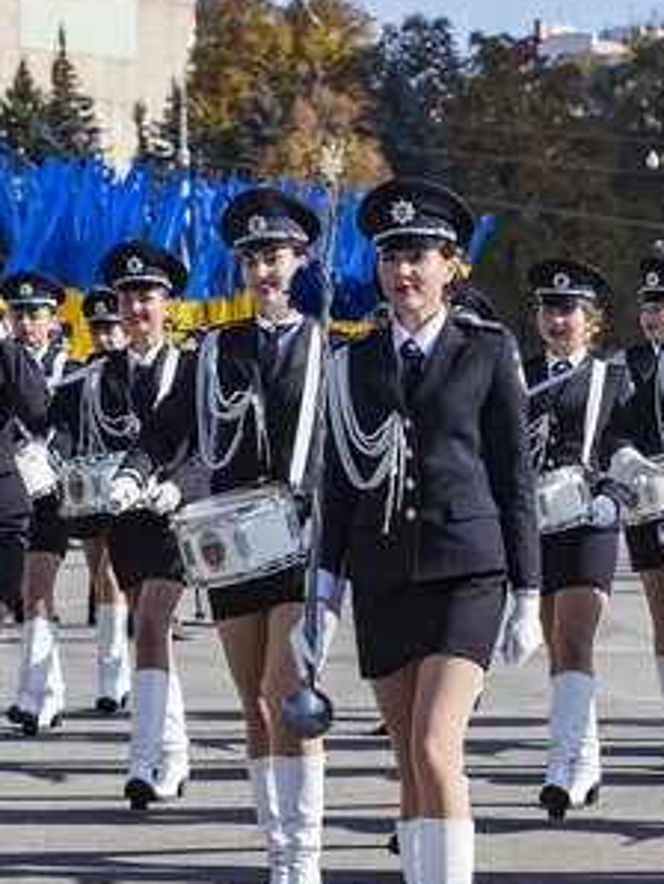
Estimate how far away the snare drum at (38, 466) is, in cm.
1737.5
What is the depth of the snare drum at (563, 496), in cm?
1489.8
